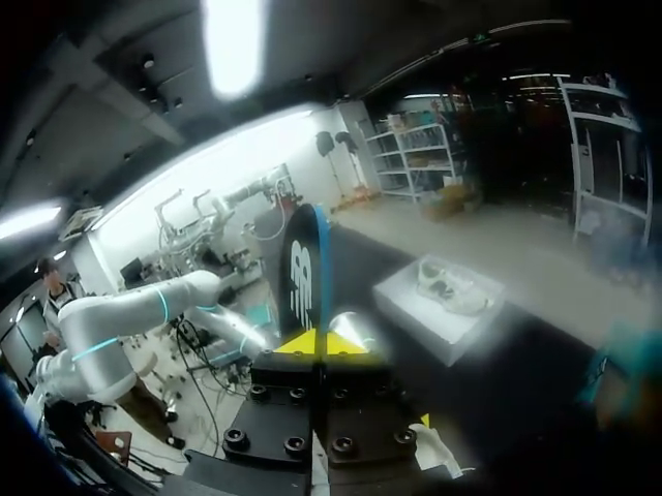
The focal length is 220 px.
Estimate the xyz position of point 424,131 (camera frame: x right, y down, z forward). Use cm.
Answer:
(163.1, -192.9, 289.8)

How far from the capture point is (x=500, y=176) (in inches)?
111.51

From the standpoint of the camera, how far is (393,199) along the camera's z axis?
4.624 meters

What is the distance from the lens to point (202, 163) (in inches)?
141.79

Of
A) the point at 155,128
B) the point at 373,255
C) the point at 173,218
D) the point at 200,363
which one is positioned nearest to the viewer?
the point at 373,255

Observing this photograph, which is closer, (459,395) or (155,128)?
(459,395)

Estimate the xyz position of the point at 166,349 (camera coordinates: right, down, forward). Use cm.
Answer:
(-218.8, 137.8, 220.2)

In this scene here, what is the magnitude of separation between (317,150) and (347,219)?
1622 millimetres

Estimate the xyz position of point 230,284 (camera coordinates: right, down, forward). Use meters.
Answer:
(-1.424, 0.521, 3.073)

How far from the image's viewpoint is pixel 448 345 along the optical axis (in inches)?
16.89

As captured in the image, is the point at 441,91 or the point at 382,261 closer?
the point at 382,261

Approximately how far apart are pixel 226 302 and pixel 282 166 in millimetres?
1552

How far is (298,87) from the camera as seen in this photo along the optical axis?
3790 mm

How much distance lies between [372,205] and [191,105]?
170.40 inches

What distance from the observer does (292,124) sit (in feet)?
13.176

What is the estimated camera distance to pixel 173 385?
5.192 ft

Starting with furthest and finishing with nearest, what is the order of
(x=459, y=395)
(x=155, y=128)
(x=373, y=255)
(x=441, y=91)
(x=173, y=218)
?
(x=173, y=218), (x=441, y=91), (x=155, y=128), (x=373, y=255), (x=459, y=395)

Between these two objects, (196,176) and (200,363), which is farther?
(196,176)

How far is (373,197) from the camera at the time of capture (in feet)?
16.326

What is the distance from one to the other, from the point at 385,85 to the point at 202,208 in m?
4.565

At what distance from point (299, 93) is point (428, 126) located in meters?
2.881

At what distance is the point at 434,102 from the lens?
2.360 m

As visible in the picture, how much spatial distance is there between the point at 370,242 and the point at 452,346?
3.087ft
